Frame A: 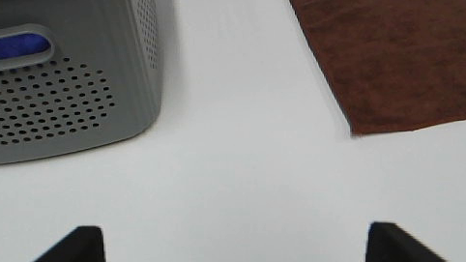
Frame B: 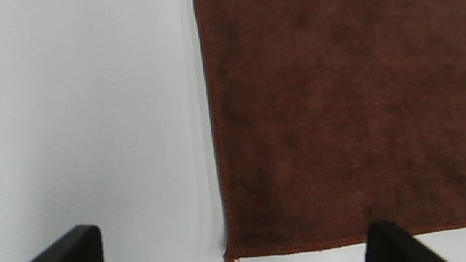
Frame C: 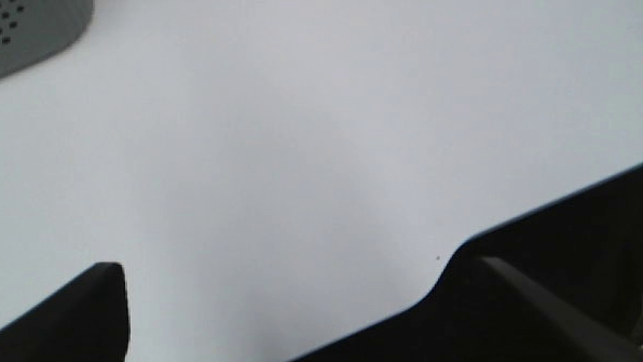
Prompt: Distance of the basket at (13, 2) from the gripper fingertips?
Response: 31 cm

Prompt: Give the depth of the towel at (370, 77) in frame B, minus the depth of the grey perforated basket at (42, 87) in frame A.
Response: -9 cm

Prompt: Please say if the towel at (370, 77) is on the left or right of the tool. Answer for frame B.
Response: right

